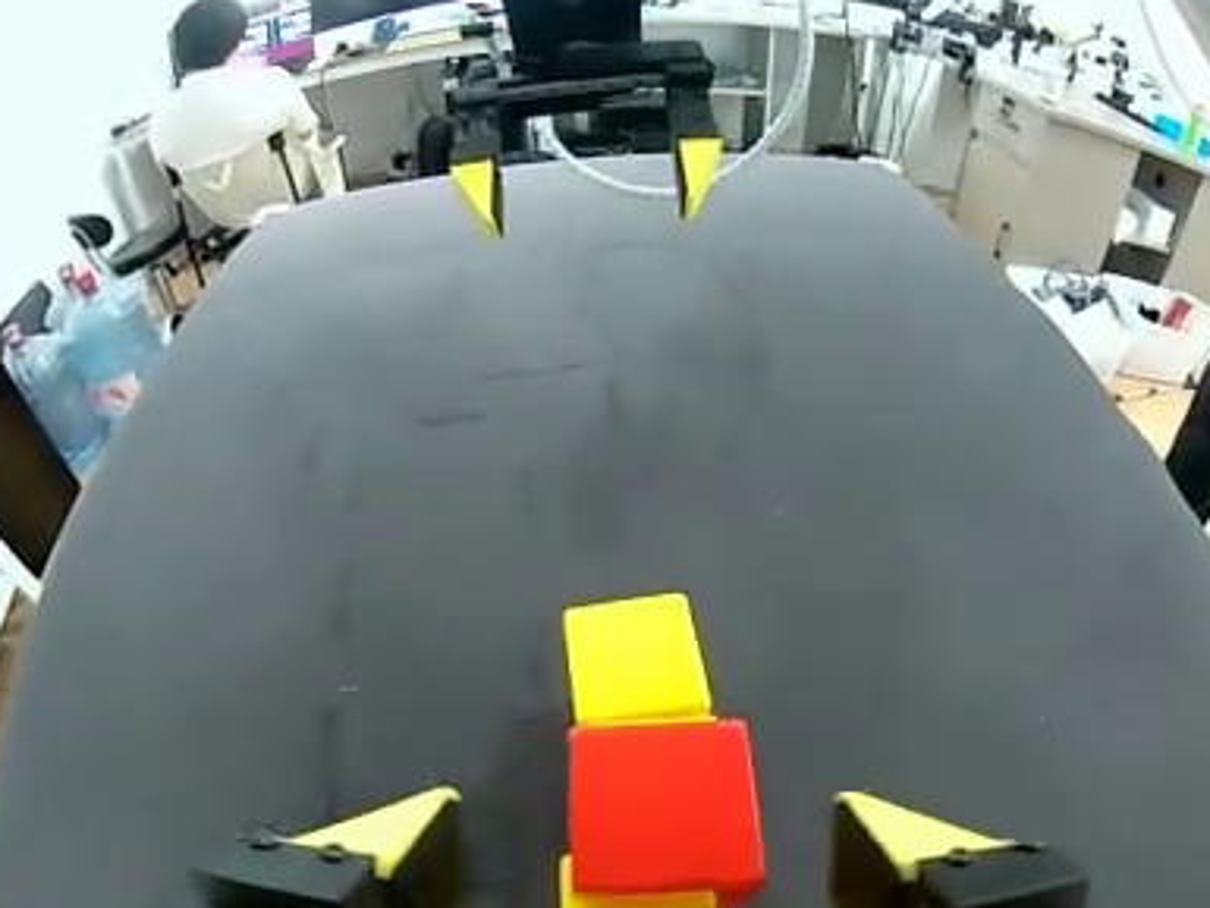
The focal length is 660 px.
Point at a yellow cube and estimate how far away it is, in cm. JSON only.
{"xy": [630, 651], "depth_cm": 15.4}
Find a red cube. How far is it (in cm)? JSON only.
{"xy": [664, 793], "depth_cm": 10.5}
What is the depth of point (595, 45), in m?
0.266
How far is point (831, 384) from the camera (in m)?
0.355
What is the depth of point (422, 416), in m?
0.341
